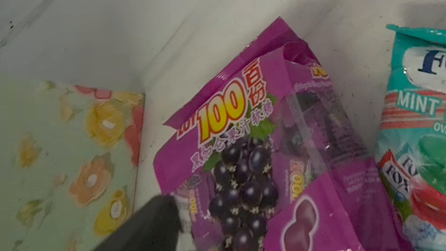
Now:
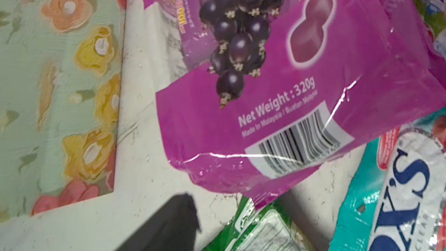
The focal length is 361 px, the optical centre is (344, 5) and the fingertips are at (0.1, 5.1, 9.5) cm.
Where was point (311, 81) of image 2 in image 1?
out of view
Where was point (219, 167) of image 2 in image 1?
out of view
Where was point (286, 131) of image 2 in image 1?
out of view
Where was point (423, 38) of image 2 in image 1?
[393, 224]
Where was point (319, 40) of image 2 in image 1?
[306, 244]
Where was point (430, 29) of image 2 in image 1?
[399, 213]
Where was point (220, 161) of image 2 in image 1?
out of view
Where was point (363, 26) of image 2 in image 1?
[339, 239]
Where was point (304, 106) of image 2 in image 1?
out of view
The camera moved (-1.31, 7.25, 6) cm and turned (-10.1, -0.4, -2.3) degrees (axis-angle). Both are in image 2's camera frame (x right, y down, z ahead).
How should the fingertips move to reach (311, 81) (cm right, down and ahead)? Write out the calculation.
Same point in image 1: out of view, so can't triangulate
Depth: about 16.4 cm
Right of the camera: about -1.5 cm
Down from the camera: about 3.2 cm
Offset = (right, down, depth) - fingertips = (-1.5, 3.2, 16.4) - (0.1, 5.1, 9.5) = (-1.6, -1.9, 6.9) cm
Between the fingers? no
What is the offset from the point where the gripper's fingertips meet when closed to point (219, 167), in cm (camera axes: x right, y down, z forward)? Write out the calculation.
Same point in image 1: out of view, so can't triangulate
Depth: about 17.0 cm
Right of the camera: about -5.9 cm
Down from the camera: about 7.1 cm
Offset = (right, down, depth) - fingertips = (-5.9, 7.1, 17.0) - (0.1, 5.1, 9.5) = (-6.0, 2.0, 7.5) cm
Between the fingers? no
